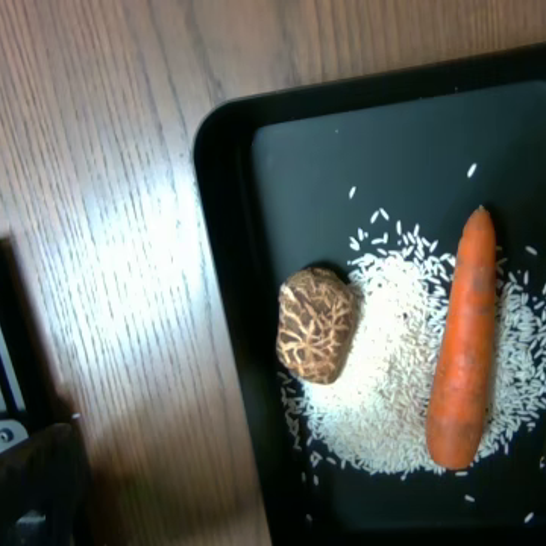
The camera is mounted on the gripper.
- Want the carrot closer to the image centre? Push it from which side, left or right?
- Right.
- To get the black tray near x=516, y=111 centred in the shot as soon as possible, should the camera turn left or right?
- Right.
